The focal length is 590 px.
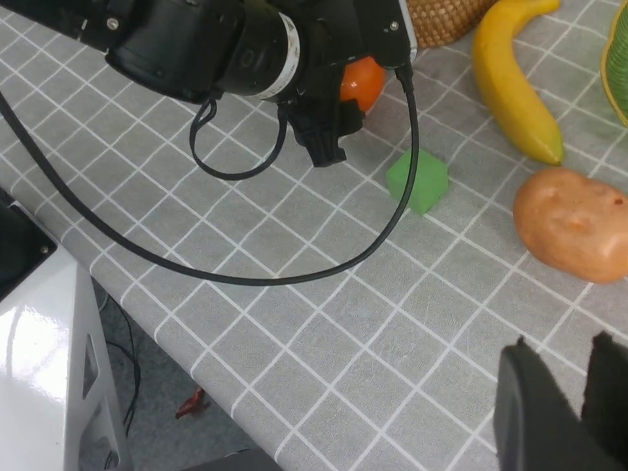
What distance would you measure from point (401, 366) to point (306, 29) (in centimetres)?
24.0

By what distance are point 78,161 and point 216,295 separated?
22.8cm

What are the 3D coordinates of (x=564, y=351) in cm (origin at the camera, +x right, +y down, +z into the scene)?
(17.3, 8.0, 40.6)

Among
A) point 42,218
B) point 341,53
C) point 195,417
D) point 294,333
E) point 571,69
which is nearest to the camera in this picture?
point 341,53

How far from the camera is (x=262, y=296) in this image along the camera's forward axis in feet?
1.583

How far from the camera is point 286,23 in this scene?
1.166 feet

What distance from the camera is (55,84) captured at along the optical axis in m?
0.674

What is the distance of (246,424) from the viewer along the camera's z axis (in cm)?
43.7

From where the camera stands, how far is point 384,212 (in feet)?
1.615

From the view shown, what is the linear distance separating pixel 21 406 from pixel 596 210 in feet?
1.580

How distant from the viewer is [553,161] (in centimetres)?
46.4

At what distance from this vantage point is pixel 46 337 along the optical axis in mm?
530

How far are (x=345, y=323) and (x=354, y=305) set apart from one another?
0.053 ft

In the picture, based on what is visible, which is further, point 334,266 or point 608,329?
point 334,266

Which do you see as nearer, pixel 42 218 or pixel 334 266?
pixel 334 266

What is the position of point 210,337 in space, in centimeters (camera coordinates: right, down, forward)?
(-8.2, 8.2, 47.6)

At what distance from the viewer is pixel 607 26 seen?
53.4cm

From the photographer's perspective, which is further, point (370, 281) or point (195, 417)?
point (195, 417)

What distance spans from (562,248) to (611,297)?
2.33 inches

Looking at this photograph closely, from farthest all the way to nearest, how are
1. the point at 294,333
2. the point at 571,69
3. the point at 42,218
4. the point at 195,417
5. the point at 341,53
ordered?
the point at 195,417, the point at 42,218, the point at 571,69, the point at 294,333, the point at 341,53

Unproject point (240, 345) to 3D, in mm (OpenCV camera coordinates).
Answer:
(-58, 86, 467)

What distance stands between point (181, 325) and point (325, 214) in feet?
0.493

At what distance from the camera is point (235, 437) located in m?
1.218
